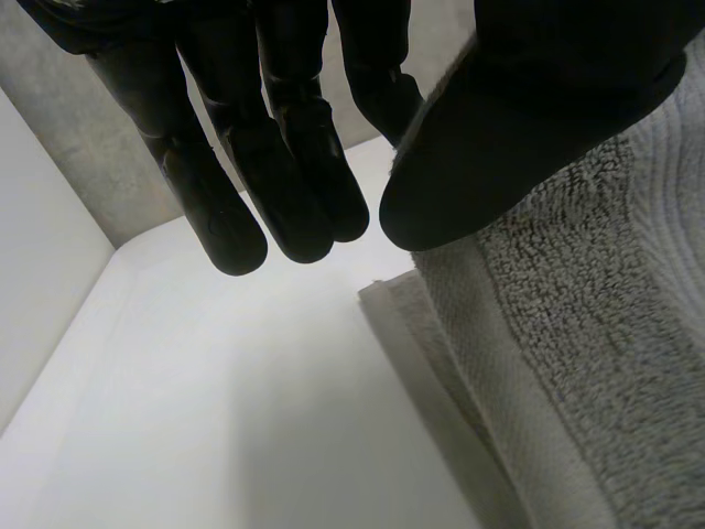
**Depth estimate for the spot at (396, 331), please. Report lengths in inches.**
10.4

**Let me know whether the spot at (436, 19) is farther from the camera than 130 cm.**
no

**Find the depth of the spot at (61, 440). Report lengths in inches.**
11.4

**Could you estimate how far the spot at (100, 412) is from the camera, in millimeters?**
299

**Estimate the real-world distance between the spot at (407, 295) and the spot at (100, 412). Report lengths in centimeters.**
22.8

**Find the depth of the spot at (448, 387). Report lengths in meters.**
0.217

